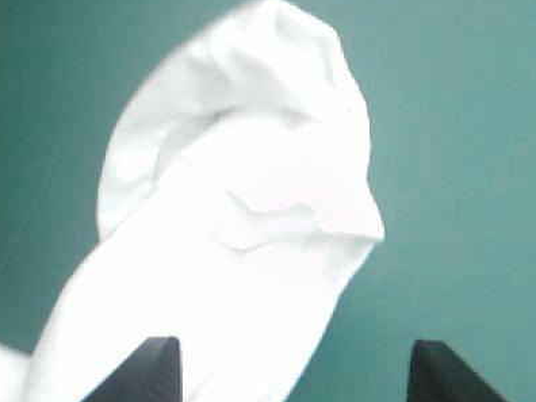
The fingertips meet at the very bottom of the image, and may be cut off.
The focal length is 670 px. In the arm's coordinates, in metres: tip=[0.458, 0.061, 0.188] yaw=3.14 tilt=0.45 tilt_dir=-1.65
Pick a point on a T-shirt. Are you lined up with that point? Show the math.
T-shirt: at (248, 188)
Spot straight below the gripper: (279, 335)
Gap right in the image ≈ -0.011 m
Gap up in the image ≈ 0.047 m
Image right, in the arm's axes = (cos(yaw), sin(yaw)) = (cos(3.14), sin(3.14)) = (-1.000, 0.002)
Image up, in the arm's axes = (-sin(yaw), cos(yaw)) = (-0.002, -1.000)
Move = gap right × image right + gap up × image up = -0.011 × (-1.000, 0.002) + 0.047 × (-0.002, -1.000) = (0.011, -0.047) m
Target = tip + move = (0.458, 0.061) + (0.011, -0.047) = (0.469, 0.014) m
Distance to move = √(0.011² + (-0.047)²) = 0.048 m
Lined up (within 0.02 m)? 0.048 ≥ 0.02, so no
